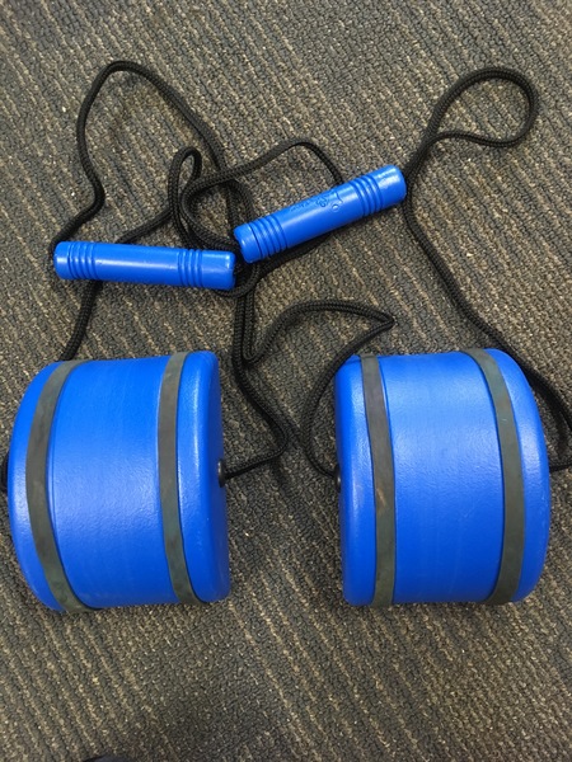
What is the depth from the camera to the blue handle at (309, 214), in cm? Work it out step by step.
Edges: (239, 248), (405, 180)
True size across the view: about 11.8 cm
Apparent size = sqrt((405 - 239)^2 + (248 - 180)^2) = 179 px
Focal length: about 640 px
Depth = focal length * true size / apparent size = 640 * 11.8 / 179 = 42.2 cm
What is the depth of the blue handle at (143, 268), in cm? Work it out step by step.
Edges: (53, 259), (235, 271)
True size across the view: about 11.9 cm
Apparent size = sqrt((235 - 53)^2 + (271 - 259)^2) = 182 px
Depth = focal length * true size / apparent size = 640 * 11.9 / 182 = 41.8 cm
